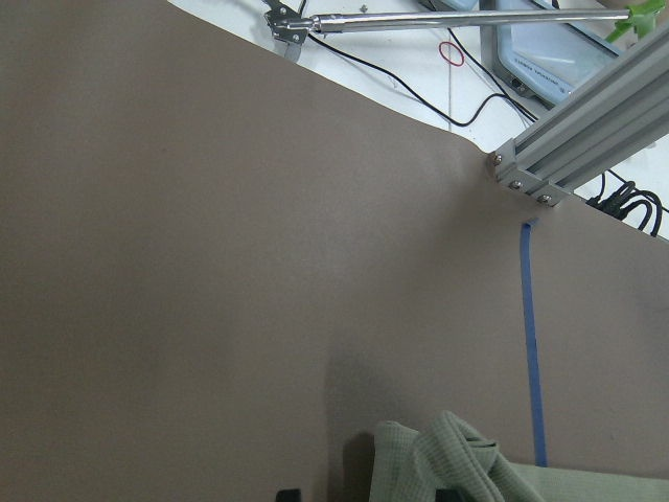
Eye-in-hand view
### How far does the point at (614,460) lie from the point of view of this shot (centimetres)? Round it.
approx. 34 centimetres

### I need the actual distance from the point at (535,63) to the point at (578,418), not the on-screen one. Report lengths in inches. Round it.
approx. 22 inches

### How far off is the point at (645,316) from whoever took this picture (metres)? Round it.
approx. 0.43 metres

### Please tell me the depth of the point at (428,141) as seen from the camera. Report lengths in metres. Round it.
approx. 0.39 metres

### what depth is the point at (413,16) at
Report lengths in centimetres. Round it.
approx. 57 centimetres

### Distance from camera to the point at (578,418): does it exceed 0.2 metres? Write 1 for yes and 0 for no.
1

